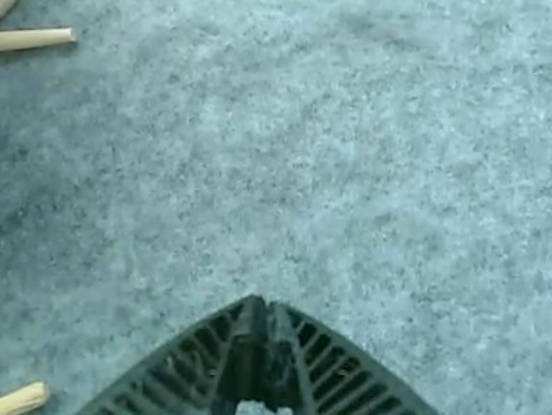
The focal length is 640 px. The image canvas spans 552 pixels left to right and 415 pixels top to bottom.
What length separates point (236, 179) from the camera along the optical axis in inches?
7.01

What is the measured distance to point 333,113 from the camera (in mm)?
182

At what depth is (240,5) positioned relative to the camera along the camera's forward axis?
0.199m

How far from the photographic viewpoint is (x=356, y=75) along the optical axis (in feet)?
0.608

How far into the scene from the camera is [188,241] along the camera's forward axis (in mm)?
173

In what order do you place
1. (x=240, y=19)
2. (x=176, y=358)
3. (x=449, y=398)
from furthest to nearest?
(x=240, y=19), (x=449, y=398), (x=176, y=358)

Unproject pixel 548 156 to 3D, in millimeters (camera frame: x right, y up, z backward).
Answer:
(73, 14, -170)

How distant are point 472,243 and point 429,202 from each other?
1.5 cm

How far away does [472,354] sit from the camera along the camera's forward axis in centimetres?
15.5

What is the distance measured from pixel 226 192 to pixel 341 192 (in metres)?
0.031

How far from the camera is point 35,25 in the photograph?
0.673ft

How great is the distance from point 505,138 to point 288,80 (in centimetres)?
6.4

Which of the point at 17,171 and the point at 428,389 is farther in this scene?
the point at 17,171

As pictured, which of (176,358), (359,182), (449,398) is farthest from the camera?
(359,182)

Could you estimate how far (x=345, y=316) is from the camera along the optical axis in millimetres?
161

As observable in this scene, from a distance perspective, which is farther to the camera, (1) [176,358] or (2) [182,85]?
(2) [182,85]

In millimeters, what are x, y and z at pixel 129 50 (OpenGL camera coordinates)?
(-44, 48, -197)

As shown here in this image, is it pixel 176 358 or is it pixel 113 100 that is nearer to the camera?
pixel 176 358

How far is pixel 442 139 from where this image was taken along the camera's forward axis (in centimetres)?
17.5

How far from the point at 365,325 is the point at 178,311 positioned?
0.048m

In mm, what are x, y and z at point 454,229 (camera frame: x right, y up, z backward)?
(46, -6, -166)

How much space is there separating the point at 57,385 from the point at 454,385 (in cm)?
9.7

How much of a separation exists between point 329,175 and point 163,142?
0.048m
